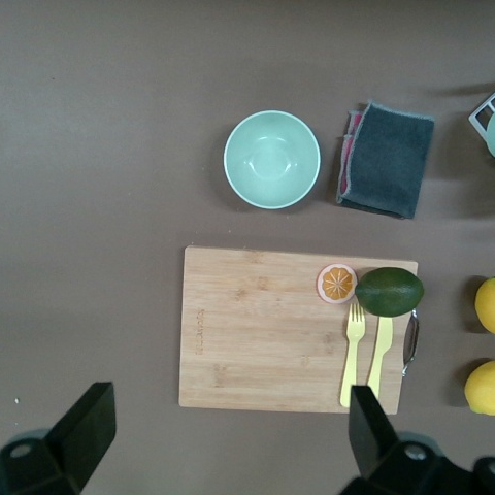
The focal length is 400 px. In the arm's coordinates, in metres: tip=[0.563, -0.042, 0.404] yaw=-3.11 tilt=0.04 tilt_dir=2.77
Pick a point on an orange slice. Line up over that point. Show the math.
Orange slice: at (336, 283)
Spot straight below the gripper: (241, 255)
Gap right in the picture ≈ 0.133 m
Gap up in the picture ≈ -0.042 m
Picture right, in the arm's axes = (cos(yaw), sin(yaw)) = (cos(-3.11), sin(-3.11)) = (-1.000, -0.032)
Picture up, in the arm's axes = (-sin(yaw), cos(yaw)) = (0.032, -1.000)
Move = gap right × picture right + gap up × picture up = 0.133 × (-1.000, -0.032) + (-0.042) × (0.032, -1.000) = (-0.134, 0.038) m
Goal = tip + move = (0.563, -0.042) + (-0.134, 0.038) = (0.429, -0.004) m
Length of the move = √((-0.134)² + 0.038²) = 0.139 m
Already lined up (within 0.02 m)? 0.139 ≥ 0.02, so no
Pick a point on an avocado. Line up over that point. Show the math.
Avocado: at (391, 292)
Spot straight below the gripper: (241, 255)
Gap right in the picture ≈ 0.190 m
Gap up in the picture ≈ -0.044 m
Picture right, in the arm's axes = (cos(yaw), sin(yaw)) = (cos(-3.11), sin(-3.11)) = (-1.000, -0.032)
Picture up, in the arm's axes = (-sin(yaw), cos(yaw)) = (0.032, -1.000)
Move = gap right × picture right + gap up × picture up = 0.190 × (-1.000, -0.032) + (-0.044) × (0.032, -1.000) = (-0.191, 0.038) m
Goal = tip + move = (0.563, -0.042) + (-0.191, 0.038) = (0.372, -0.004) m
Length of the move = √((-0.191)² + 0.038²) = 0.195 m
Already lined up (within 0.02 m)? 0.195 ≥ 0.02, so no
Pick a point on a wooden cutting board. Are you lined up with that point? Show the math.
Wooden cutting board: at (291, 328)
Spot straight below the gripper: (241, 255)
Gap right in the picture ≈ 0.069 m
Gap up in the picture ≈ -0.109 m
Picture right, in the arm's axes = (cos(yaw), sin(yaw)) = (cos(-3.11), sin(-3.11)) = (-1.000, -0.032)
Picture up, in the arm's axes = (-sin(yaw), cos(yaw)) = (0.032, -1.000)
Move = gap right × picture right + gap up × picture up = 0.069 × (-1.000, -0.032) + (-0.109) × (0.032, -1.000) = (-0.072, 0.107) m
Goal = tip + move = (0.563, -0.042) + (-0.072, 0.107) = (0.491, 0.065) m
Length of the move = √((-0.072)² + 0.107²) = 0.129 m
Lined up (within 0.02 m)? 0.129 ≥ 0.02, so no
